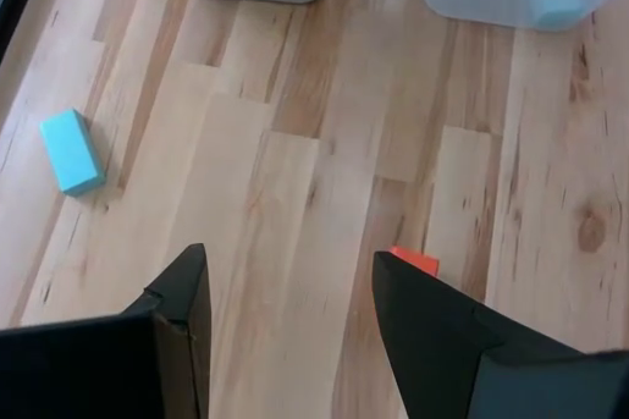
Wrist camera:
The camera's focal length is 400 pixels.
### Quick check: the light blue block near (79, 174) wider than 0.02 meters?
Yes.

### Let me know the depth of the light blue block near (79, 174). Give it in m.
I'd estimate 0.282 meters.

